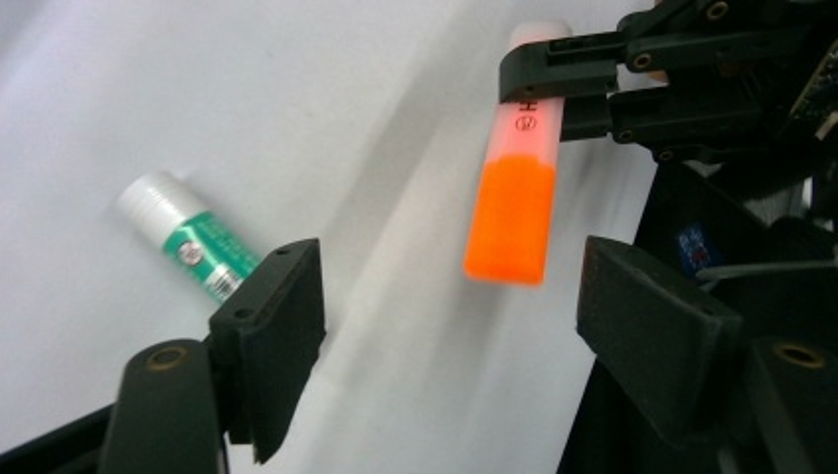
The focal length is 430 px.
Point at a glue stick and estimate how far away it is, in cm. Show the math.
Location: (161, 206)
Edge pixels: (166, 254), (208, 212)
Size in the image = sqrt((208 - 166)^2 + (254 - 212)^2) = 59 px
Physical size ≈ 2.3 cm
Distance from the camera = focal length * physical size / size in the image = 430 * 2.3 / 59 = 16.8 cm
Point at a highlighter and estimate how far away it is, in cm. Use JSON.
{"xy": [512, 204], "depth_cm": 14.2}
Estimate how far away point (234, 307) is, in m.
0.072
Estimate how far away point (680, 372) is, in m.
0.069
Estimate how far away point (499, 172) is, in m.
0.148
